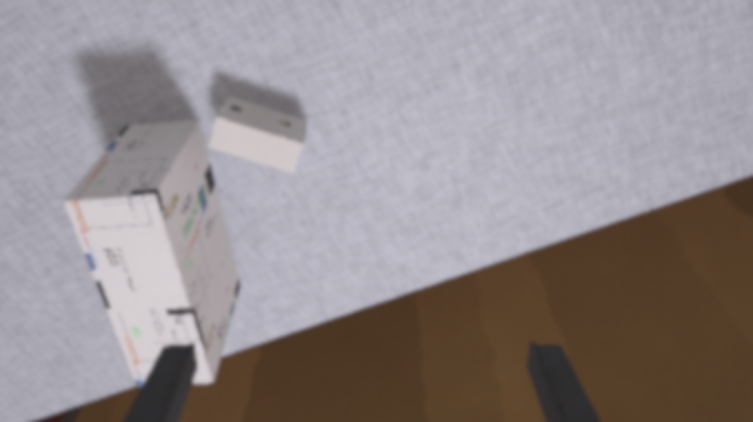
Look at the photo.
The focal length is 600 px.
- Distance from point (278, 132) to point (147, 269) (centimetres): 12.7
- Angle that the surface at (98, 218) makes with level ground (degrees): 0
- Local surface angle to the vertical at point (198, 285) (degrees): 0
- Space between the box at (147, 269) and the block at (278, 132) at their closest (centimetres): 1.5
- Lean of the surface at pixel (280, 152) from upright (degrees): 89
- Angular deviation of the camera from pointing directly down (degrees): 33
